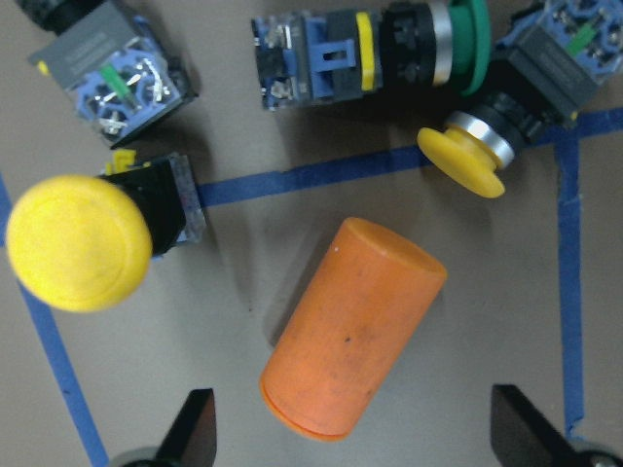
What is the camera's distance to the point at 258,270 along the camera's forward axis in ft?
0.668

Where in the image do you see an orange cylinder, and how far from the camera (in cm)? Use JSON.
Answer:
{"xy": [351, 330], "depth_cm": 16.6}

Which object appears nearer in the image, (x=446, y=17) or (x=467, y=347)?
(x=446, y=17)

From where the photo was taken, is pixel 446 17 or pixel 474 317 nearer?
pixel 446 17

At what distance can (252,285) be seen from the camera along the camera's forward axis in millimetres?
206

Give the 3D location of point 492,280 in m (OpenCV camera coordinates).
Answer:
(0.081, 0.021, 0.207)

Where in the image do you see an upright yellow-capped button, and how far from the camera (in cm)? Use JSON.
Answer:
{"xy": [79, 242], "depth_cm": 11.7}

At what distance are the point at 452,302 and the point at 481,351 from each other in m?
0.031

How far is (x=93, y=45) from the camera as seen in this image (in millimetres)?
149

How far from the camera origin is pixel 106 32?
0.148 meters

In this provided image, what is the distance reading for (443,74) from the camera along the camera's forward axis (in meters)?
0.156

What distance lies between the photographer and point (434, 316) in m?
0.211

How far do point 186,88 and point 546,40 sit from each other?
0.128 m

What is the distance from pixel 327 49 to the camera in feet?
0.481

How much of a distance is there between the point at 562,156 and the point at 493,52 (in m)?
0.057

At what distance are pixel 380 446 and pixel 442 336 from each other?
68 millimetres

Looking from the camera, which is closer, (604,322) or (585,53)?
(585,53)

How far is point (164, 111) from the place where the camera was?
15.7 centimetres

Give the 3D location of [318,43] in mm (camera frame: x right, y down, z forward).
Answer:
(1, -63, 147)
